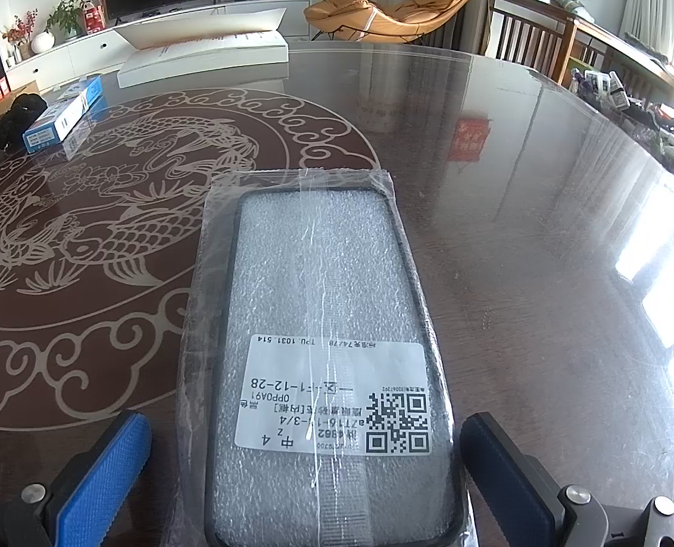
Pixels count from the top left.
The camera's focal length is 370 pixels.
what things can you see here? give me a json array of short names ["bagged phone case", "white label with qr code", "dark glossy table", "blue and white box", "white box with open flap", "orange chair", "white cabinet", "potted plant", "white vase", "gripper fingers with blue pads"]
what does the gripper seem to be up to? picking up a packaged item
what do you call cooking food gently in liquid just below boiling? simmering
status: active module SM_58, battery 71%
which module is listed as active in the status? the active module is SM_58.
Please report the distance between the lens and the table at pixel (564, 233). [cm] 20.6
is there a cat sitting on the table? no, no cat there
